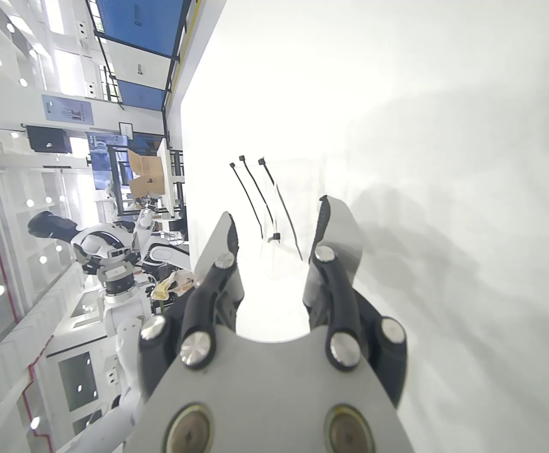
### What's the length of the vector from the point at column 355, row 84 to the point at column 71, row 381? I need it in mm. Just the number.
7075

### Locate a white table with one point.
column 387, row 107

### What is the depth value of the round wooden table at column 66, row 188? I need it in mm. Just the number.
Round wooden table not found.

